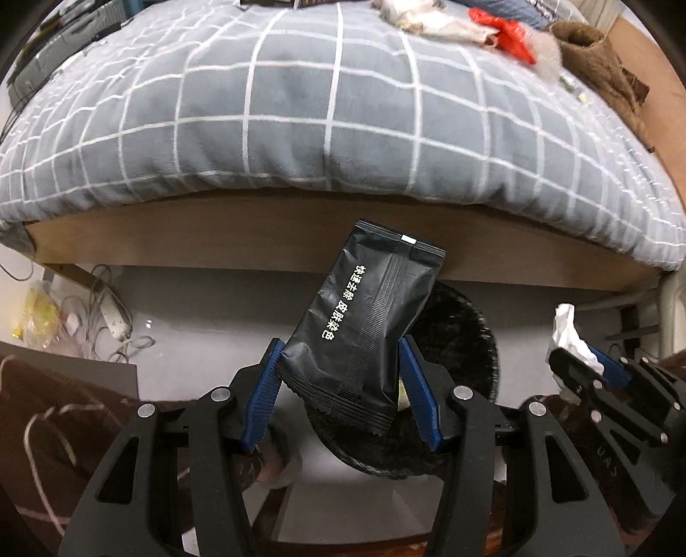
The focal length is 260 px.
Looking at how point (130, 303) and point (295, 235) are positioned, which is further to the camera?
point (130, 303)

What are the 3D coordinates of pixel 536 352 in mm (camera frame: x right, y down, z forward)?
(583, 210, 604)

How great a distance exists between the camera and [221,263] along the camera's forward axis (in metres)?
0.327

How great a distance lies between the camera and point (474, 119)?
0.413ft

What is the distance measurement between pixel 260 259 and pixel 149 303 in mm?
483

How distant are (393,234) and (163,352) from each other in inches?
24.84

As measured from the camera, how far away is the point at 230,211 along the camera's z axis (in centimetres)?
21.0

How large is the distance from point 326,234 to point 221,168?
0.129m

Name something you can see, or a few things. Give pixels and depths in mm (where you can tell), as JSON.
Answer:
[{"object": "tissue", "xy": [570, 338]}, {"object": "black foil packet", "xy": [368, 317], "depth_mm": 133}, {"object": "black-lined trash bin", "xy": [467, 342], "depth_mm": 373}, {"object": "grey checked cover", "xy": [325, 107], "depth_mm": 120}]

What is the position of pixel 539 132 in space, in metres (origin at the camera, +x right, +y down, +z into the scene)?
(0.143, -0.107, 0.125)

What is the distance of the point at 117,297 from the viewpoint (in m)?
0.552

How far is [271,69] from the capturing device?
0.110m

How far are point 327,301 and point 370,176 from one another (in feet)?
0.244

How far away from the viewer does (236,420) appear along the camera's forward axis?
66 mm

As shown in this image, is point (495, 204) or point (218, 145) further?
point (495, 204)

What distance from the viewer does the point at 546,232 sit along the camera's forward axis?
0.706 feet

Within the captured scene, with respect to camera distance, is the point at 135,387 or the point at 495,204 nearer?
the point at 495,204

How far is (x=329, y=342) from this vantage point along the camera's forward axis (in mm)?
125
